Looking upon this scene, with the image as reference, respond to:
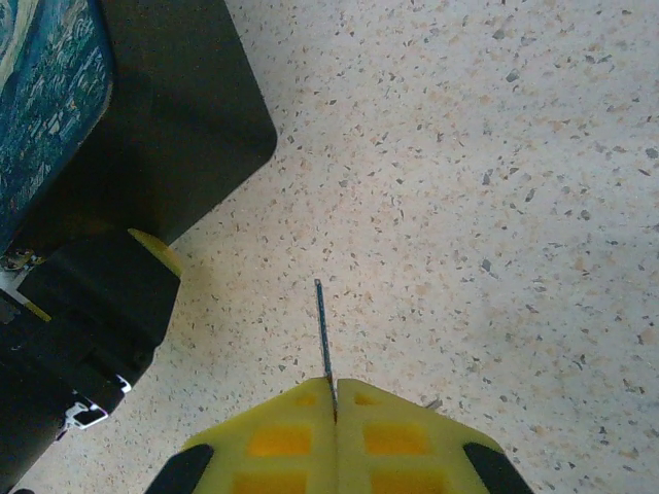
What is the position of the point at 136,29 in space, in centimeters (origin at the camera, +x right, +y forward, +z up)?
(-7.0, 14.3, 7.9)

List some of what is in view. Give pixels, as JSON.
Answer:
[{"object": "key", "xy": [322, 333]}]

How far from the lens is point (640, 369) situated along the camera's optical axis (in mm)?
120

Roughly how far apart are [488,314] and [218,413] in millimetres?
160

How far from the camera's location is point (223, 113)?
6.71 inches

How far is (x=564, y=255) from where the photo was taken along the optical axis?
0.433 ft

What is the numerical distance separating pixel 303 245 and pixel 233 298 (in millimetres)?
56

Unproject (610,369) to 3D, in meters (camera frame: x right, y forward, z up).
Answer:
(0.087, 0.124, -0.037)

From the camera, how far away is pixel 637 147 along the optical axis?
0.12 meters

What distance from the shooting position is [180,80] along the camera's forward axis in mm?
153

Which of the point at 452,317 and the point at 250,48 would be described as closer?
the point at 452,317

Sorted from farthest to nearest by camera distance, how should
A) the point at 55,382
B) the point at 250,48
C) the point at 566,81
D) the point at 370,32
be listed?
the point at 250,48, the point at 370,32, the point at 55,382, the point at 566,81

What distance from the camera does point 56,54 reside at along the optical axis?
0.15 meters

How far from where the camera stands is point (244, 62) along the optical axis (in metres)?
0.21

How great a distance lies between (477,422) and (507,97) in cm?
11.8

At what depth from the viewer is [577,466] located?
5.06 inches

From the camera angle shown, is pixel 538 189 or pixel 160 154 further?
pixel 160 154

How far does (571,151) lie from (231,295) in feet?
0.56
